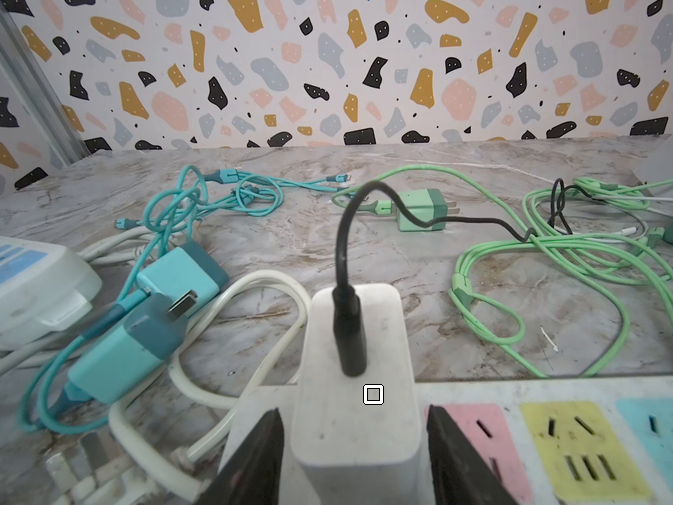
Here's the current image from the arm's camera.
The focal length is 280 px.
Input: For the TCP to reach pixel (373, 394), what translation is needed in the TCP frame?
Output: 0.2 in right, then 1.1 in up, then 0.5 in back
